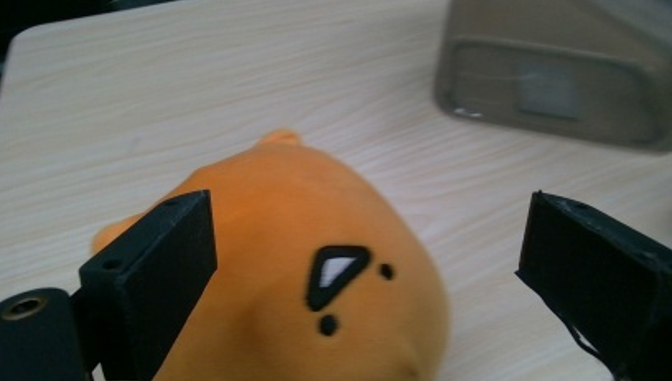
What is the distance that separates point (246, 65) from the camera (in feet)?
1.119

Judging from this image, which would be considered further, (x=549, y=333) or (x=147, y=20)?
(x=147, y=20)

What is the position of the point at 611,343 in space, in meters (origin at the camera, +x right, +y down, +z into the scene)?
(0.052, 0.029, 0.067)

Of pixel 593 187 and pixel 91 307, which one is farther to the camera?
pixel 593 187

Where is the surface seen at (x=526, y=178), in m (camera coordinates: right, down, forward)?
(0.143, -0.009, 0.267)

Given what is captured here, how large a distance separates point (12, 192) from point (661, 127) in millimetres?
512

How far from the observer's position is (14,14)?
4.131 ft

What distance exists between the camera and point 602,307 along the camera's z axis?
0.069m

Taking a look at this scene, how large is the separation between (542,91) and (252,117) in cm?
26.1

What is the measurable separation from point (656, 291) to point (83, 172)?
0.322 metres

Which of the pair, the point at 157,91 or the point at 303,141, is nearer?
the point at 303,141

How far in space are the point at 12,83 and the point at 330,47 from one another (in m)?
0.297

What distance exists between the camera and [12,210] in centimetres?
24.8

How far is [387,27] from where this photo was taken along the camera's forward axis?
1.250ft

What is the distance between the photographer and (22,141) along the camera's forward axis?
0.936ft

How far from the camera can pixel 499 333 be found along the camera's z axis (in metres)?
0.205

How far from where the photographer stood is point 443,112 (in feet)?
1.007
